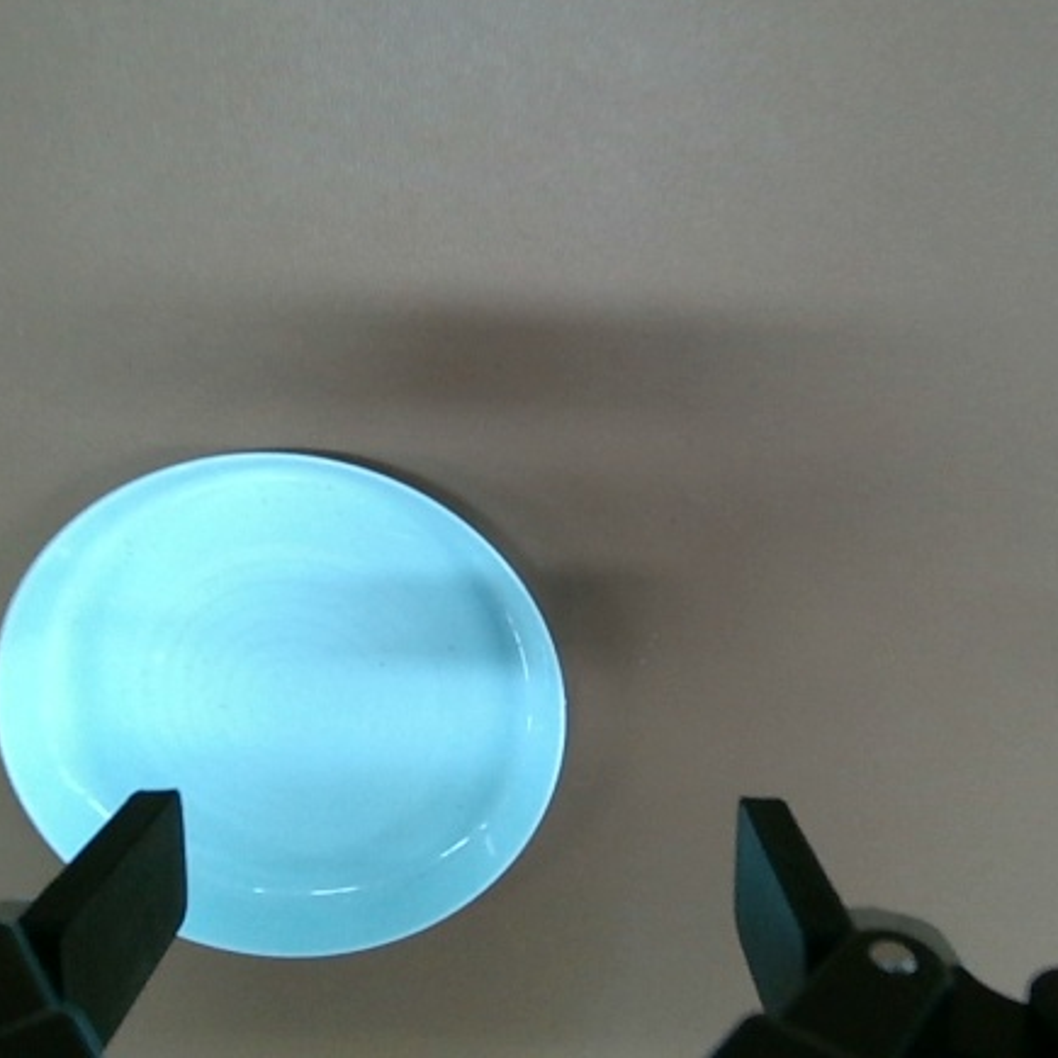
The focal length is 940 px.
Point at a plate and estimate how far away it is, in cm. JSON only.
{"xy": [285, 638], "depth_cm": 31.5}
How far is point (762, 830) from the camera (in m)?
0.13
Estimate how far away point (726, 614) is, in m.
0.32
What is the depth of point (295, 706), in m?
0.32
